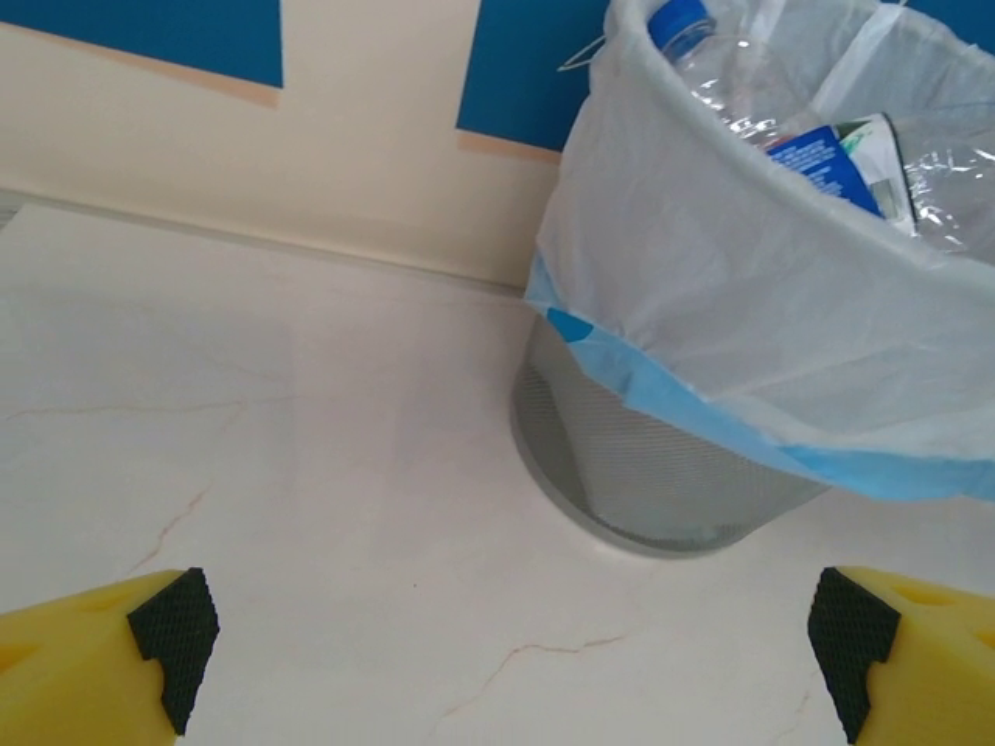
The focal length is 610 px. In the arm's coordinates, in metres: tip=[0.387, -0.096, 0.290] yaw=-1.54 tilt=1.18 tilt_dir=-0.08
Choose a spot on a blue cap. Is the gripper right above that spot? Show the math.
Blue cap: pixel (675, 22)
Going straight down, the gripper lands: below the picture
Offset right in the picture ≈ 0.089 m
Offset up in the picture ≈ 0.294 m
Picture right, in the arm's axes = (cos(yaw), sin(yaw)) = (cos(-1.54), sin(-1.54)) = (0.031, -1.000)
Picture up, in the arm's axes = (-sin(yaw), cos(yaw)) = (1.000, 0.031)
Move = offset right * picture right + offset up * picture up = 0.089 * (0.031, -1.000) + 0.294 * (1.000, 0.031) = (0.297, -0.080) m
New position = tip + move = (0.387, -0.096) + (0.297, -0.080) = (0.684, -0.176) m
Distance to move = sqrt(0.297^2 + (-0.080)^2) = 0.308 m
Lined up (within 0.02 m)? 0.308 >= 0.02, so no
